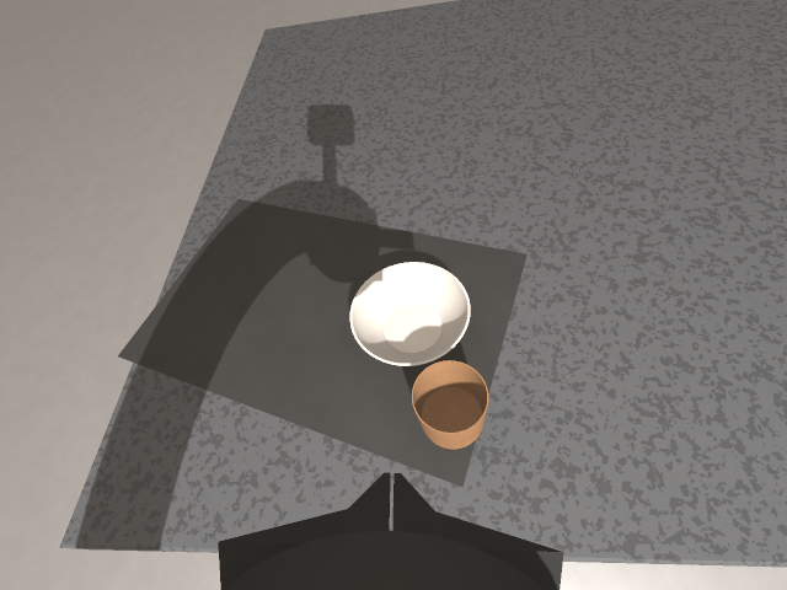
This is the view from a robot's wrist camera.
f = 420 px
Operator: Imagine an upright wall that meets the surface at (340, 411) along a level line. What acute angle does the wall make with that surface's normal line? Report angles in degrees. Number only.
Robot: 0
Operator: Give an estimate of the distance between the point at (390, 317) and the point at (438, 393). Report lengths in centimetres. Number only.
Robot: 9.5
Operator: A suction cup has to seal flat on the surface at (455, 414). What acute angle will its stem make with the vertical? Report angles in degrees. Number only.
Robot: 0
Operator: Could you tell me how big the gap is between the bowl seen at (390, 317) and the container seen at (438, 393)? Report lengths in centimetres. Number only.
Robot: 1.2
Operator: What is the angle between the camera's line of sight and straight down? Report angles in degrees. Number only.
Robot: 35
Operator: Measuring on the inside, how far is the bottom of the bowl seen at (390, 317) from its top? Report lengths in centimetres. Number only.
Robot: 3.2
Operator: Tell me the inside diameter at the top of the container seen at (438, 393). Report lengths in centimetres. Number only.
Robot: 5.7
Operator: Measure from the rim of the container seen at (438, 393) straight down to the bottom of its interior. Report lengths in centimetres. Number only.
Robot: 5.1
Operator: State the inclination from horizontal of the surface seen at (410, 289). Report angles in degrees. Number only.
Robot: 45
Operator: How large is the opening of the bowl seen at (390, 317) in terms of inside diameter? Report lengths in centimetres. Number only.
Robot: 11.0
